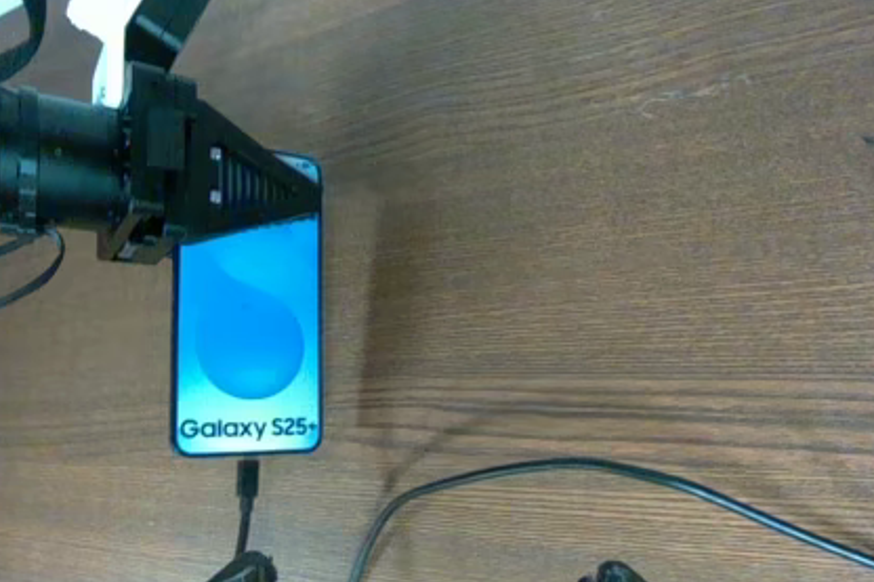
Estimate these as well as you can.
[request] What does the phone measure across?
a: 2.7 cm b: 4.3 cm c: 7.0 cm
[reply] c
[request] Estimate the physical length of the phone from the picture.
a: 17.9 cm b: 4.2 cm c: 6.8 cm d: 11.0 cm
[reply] d
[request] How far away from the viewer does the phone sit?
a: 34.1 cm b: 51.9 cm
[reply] a
